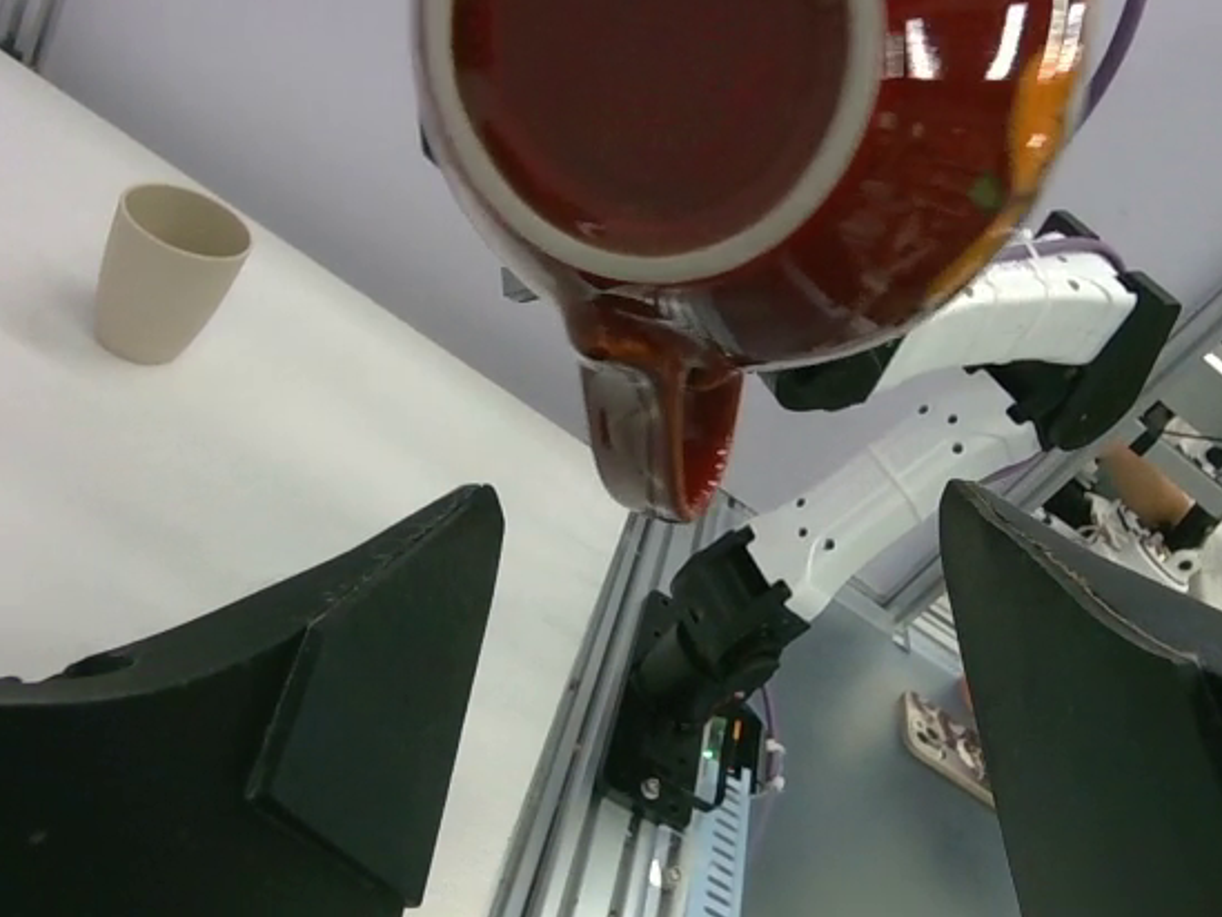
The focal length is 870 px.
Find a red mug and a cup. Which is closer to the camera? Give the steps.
Red mug: at (751, 101), depth ≈ 10.4 cm
Cup: at (176, 279), depth ≈ 55.0 cm
Depths: 10.4 < 55.0
Answer: red mug
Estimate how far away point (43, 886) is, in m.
0.055
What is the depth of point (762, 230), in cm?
10.8
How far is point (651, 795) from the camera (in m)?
0.566
